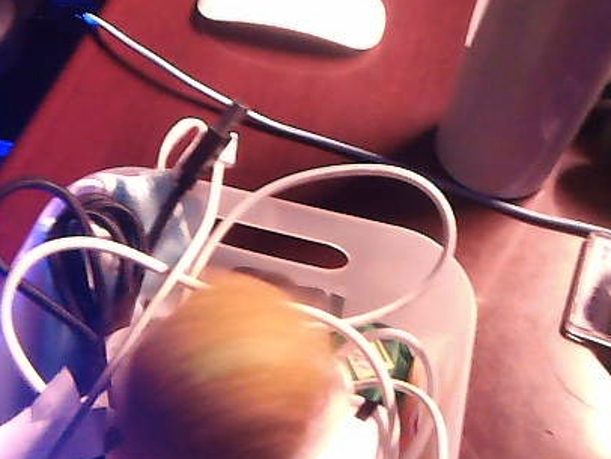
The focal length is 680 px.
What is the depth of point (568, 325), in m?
0.315
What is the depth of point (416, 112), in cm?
38.8
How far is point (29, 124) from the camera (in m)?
0.368
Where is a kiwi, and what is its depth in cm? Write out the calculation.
Position in the image: (226, 387)
Endpoints: (140, 337), (302, 446)
Size in pixels = sqrt((302 - 140)^2 + (446 - 337)^2) = 195 px
True size: about 5.5 cm
Distance from the camera = focal length * true size / size in pixels = 680 * 5.5 / 195 = 19.2 cm
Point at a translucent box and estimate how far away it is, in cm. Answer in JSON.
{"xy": [449, 361], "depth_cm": 22.1}
